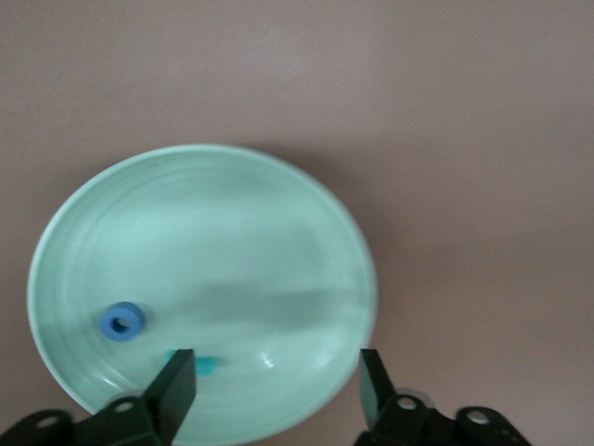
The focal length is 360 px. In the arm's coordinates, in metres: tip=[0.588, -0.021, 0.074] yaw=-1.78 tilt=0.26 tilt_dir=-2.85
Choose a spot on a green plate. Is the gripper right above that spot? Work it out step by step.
Green plate: pixel (200, 213)
Where the gripper would land: (268, 285)
Gap right in the picture ~ -0.040 m
Gap up in the picture ~ 0.052 m
Picture right, in the arm's axes = (cos(yaw), sin(yaw)) = (cos(-1.78), sin(-1.78)) = (-0.208, -0.978)
Picture up, in the arm's axes = (-sin(yaw), cos(yaw)) = (0.978, -0.208)
Move = gap right * picture right + gap up * picture up = -0.040 * (-0.208, -0.978) + 0.052 * (0.978, -0.208) = (0.059, 0.028) m
New position = tip + move = (0.588, -0.021) + (0.059, 0.028) = (0.647, 0.007) m
Length of the move = sqrt(0.059**2 + 0.028**2) = 0.065 m
Lined up (within 0.02 m)? 0.065 >= 0.02, so no
